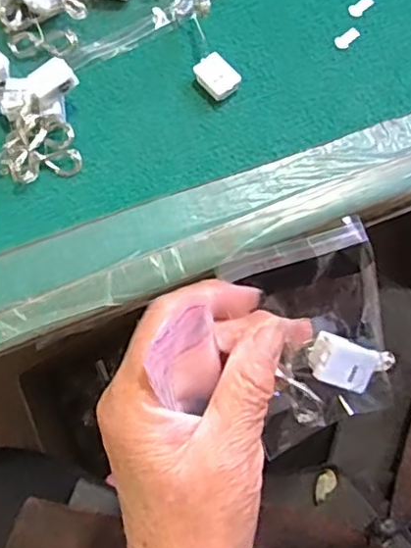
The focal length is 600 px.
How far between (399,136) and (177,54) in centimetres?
15.5

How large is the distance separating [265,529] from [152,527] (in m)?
0.126

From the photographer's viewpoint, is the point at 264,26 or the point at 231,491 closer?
the point at 231,491

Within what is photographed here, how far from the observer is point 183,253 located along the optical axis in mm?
361

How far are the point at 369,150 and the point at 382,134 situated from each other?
0.045 feet

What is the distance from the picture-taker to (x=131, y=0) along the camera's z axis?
0.397 metres

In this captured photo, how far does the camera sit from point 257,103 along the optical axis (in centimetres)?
38.2

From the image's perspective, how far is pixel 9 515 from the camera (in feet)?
1.540

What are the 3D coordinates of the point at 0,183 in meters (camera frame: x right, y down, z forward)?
(-0.132, -0.059, 0.374)

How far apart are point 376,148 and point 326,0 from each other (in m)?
0.114

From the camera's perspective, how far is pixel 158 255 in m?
0.361

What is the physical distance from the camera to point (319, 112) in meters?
0.381

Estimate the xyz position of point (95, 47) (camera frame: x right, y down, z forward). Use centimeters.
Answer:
(-7.5, -15.6, 38.9)

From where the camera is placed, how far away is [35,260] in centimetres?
36.2

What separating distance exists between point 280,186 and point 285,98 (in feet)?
0.205

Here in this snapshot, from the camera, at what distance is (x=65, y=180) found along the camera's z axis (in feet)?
1.225

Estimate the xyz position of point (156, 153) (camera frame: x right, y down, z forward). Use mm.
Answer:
(-32, -79, 374)

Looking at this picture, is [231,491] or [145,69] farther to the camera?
[145,69]

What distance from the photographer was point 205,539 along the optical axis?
0.229 m

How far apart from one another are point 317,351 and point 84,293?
152 mm
